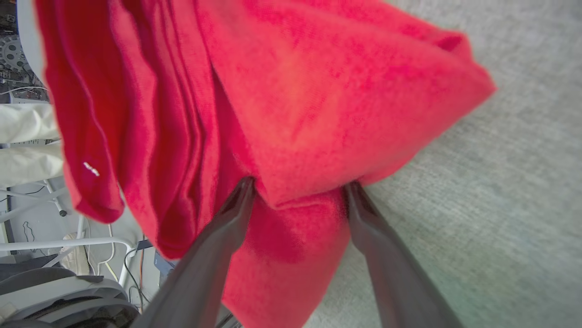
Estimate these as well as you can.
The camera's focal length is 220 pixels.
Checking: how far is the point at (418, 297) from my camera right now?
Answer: 2.2 inches
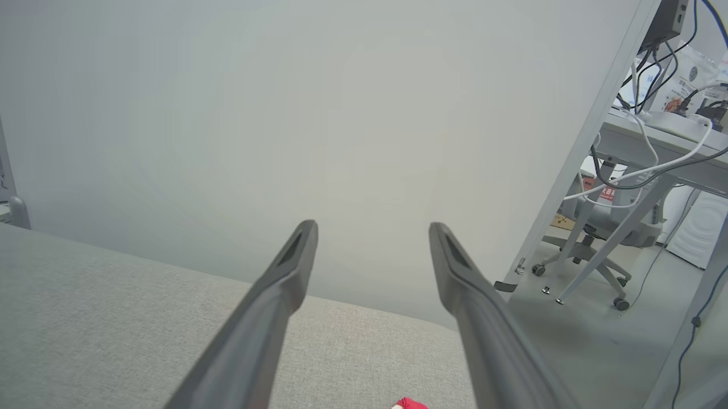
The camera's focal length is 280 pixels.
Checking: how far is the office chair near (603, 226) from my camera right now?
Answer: 53.2 inches
